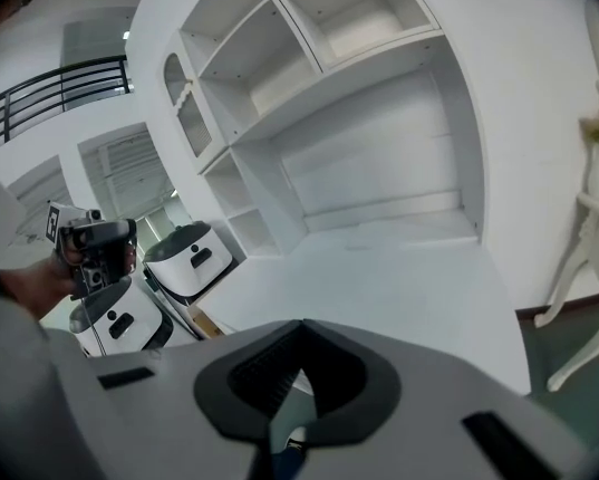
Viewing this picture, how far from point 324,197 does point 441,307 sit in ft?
1.962

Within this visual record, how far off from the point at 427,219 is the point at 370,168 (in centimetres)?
27.3

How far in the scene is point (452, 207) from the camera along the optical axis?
0.458 meters

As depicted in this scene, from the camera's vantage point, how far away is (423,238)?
16.76 inches

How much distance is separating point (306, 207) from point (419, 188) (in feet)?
1.639

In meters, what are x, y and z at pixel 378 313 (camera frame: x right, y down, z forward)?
(0.166, 0.155, 0.318)

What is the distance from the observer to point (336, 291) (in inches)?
16.84

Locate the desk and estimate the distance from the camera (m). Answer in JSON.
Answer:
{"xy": [415, 279], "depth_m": 0.341}

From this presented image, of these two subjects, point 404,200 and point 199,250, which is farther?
point 199,250

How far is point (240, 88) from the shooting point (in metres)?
0.557

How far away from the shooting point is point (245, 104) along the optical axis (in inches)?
22.99

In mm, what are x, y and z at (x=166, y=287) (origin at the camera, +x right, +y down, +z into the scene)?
(-899, 322, 947)

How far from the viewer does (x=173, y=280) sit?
91.7cm

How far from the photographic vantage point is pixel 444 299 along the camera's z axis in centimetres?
26.2

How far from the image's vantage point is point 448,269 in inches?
12.24

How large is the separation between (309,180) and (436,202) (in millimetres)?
516

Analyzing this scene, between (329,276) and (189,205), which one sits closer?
(329,276)

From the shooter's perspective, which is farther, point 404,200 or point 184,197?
point 184,197
